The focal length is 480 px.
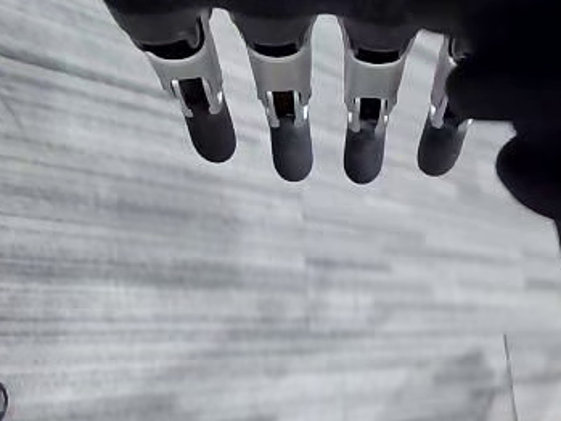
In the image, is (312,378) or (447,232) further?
(447,232)

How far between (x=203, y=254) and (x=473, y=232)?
0.540 meters

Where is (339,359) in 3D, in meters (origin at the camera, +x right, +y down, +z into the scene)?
(0.084, 0.216, 0.688)

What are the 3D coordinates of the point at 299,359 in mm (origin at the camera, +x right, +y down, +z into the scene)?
(25, 205, 662)

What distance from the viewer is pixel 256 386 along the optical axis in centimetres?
62.6

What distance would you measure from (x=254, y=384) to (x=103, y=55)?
44.5 centimetres

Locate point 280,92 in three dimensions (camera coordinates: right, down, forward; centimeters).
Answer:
(0.1, -3.6, 15.7)

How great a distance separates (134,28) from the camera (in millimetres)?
101

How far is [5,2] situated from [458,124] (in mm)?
635

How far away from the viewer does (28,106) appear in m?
0.609

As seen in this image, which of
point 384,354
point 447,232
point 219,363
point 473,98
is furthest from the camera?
point 447,232

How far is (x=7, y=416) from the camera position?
0.520 m

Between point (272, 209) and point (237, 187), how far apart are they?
57 mm

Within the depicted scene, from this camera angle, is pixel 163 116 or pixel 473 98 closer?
pixel 473 98

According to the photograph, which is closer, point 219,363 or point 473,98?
point 473,98

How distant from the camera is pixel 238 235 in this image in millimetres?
674

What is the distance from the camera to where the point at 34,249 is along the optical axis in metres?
0.572

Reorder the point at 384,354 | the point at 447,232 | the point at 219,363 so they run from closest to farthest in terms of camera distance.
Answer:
the point at 219,363 → the point at 384,354 → the point at 447,232

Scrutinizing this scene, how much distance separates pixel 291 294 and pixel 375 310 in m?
0.147

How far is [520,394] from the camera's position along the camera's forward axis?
843 mm

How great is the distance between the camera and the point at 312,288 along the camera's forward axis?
701 millimetres

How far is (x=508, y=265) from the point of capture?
93.2cm
